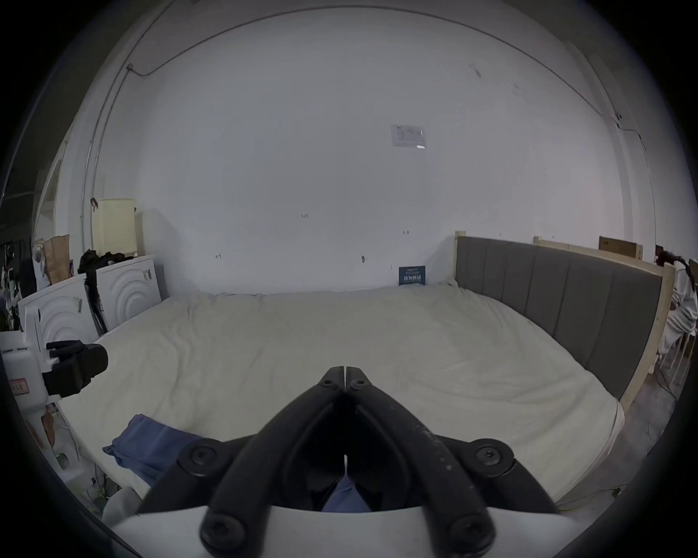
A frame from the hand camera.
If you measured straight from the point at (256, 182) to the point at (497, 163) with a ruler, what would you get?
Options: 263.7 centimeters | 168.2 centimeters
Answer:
168.2 centimeters
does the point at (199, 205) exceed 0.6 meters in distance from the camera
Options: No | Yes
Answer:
Yes
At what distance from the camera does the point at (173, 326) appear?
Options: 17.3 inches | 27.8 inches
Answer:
27.8 inches
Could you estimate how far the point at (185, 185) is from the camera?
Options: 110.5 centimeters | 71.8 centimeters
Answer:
110.5 centimeters
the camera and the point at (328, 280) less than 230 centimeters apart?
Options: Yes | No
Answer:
Yes
